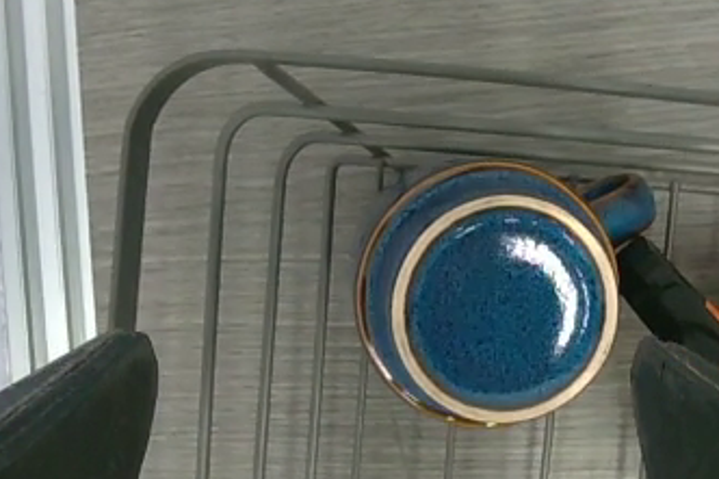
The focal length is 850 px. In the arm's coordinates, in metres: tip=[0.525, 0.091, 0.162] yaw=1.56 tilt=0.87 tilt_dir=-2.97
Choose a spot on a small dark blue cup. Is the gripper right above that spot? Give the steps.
Small dark blue cup: at (486, 293)
Spot straight below the gripper: (426, 331)
Gap right in the image ≈ 0.012 m
Gap up in the image ≈ 0.008 m
Image right, in the arm's axes = (cos(yaw), sin(yaw)) = (cos(1.56), sin(1.56)) = (0.011, 1.000)
Image up, in the arm's axes = (-sin(yaw), cos(yaw)) = (-1.000, 0.011)
Move = gap right × image right + gap up × image up = 0.012 × (0.011, 1.000) + 0.008 × (-1.000, 0.011) = (-0.008, 0.012) m
Goal = tip + move = (0.525, 0.091) + (-0.008, 0.012) = (0.517, 0.103) m
Distance to move = √((-0.008)² + 0.012²) = 0.014 m
Lined up (within 0.02 m)? 0.014 < 0.02, so yes
